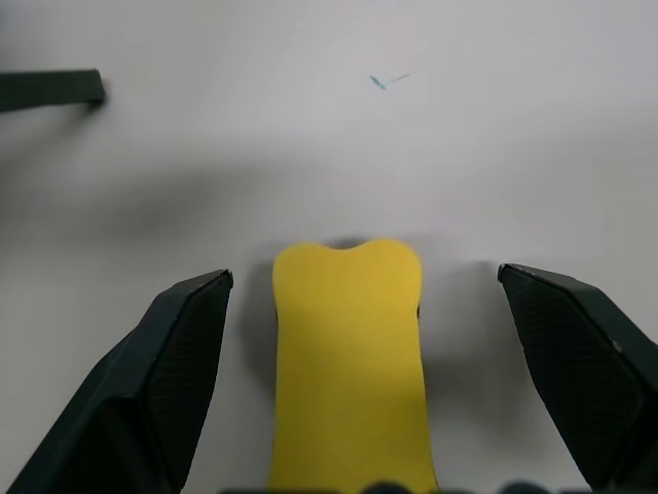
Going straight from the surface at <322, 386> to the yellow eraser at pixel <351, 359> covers 0.8 cm.
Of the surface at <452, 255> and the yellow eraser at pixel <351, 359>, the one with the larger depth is the surface at <452, 255>.
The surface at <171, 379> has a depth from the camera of 6.5 cm.
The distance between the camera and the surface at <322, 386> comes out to 8.5 cm.
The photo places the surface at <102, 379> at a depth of 6.0 cm.
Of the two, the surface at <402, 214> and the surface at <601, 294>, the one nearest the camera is the surface at <601, 294>.
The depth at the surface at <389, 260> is 9.6 cm.
